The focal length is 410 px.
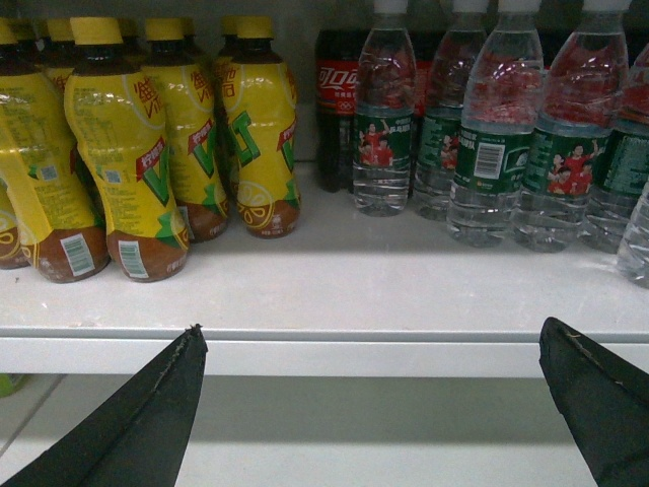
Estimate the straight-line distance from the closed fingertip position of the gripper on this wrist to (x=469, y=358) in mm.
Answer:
234

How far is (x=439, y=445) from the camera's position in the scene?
49.8cm

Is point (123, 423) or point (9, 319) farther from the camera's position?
point (9, 319)

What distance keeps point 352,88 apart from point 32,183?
1.037ft

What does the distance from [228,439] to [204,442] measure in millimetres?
30

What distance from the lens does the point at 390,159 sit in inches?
17.22

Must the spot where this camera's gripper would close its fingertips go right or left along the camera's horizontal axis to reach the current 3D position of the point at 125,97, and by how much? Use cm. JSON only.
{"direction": "left", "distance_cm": 15.3}

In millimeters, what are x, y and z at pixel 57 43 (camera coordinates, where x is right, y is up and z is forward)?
(-217, 167, 321)

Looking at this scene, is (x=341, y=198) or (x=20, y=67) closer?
(x=20, y=67)

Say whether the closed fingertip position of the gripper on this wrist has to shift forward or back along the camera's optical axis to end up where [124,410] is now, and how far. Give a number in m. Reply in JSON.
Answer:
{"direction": "back", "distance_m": 0.030}

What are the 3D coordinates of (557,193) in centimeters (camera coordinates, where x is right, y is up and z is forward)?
(20.6, 5.6, 37.2)

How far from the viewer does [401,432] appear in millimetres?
515

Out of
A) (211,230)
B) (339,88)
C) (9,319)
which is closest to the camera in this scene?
(9,319)

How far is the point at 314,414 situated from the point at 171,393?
19.42 inches

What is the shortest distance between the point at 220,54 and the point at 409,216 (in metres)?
0.259

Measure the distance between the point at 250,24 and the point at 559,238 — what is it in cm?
34.6

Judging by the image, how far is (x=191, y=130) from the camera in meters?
0.365

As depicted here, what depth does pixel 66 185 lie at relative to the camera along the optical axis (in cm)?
32.6

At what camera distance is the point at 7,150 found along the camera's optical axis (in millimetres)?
295

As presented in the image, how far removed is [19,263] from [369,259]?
326 millimetres

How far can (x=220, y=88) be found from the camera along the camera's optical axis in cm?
36.7

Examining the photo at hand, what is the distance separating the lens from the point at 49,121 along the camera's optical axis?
11.85 inches

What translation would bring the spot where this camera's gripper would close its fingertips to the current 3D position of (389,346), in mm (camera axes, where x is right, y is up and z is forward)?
(34, -46, 203)

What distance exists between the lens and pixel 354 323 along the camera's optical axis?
31.8cm

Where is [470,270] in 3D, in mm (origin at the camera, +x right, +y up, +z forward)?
(129, -15, 381)

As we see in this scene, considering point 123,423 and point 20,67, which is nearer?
point 123,423

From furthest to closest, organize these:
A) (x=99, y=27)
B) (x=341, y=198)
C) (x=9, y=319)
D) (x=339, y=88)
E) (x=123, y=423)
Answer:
1. (x=341, y=198)
2. (x=339, y=88)
3. (x=9, y=319)
4. (x=99, y=27)
5. (x=123, y=423)
